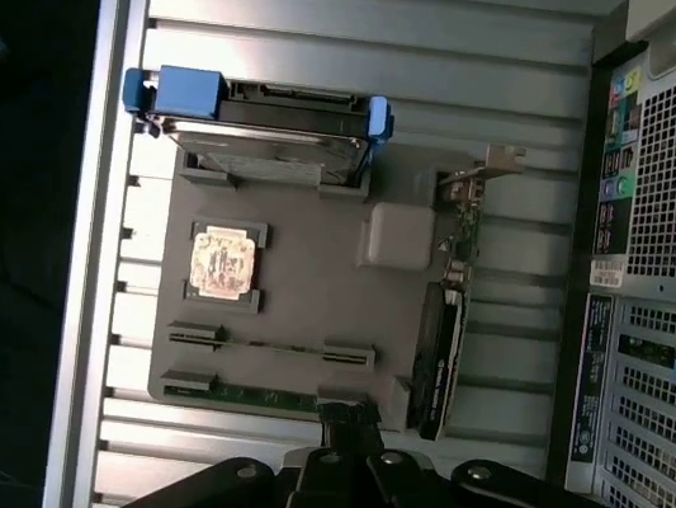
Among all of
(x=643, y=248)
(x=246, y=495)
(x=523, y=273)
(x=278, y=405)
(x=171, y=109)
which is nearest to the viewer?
(x=246, y=495)

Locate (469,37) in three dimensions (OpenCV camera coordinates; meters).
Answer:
(0.098, -0.162, 0.375)

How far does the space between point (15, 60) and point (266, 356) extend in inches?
47.41

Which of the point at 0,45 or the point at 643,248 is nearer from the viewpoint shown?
the point at 643,248

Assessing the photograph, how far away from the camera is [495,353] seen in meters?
0.376

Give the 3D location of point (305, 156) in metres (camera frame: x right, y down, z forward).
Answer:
(-0.016, -0.048, 0.245)

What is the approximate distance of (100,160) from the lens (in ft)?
1.199

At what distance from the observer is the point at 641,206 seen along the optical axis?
0.312m

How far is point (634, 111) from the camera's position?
1.080 ft

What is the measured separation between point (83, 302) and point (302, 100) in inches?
9.94

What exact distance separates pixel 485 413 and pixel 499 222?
141 millimetres

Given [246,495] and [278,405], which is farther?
[278,405]

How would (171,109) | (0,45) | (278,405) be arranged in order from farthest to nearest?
1. (0,45)
2. (278,405)
3. (171,109)

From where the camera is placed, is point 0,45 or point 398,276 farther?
point 0,45

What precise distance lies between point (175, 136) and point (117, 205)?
161 mm

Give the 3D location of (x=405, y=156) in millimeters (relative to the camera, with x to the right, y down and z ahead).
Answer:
(49, -71, 366)

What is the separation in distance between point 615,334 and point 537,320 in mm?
51

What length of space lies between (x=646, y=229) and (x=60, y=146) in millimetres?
1213

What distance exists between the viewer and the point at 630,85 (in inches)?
13.27

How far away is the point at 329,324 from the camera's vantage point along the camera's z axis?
36.3 centimetres

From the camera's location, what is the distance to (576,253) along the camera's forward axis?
36.1 centimetres

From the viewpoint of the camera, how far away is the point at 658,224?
294mm

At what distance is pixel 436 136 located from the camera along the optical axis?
1.229 ft
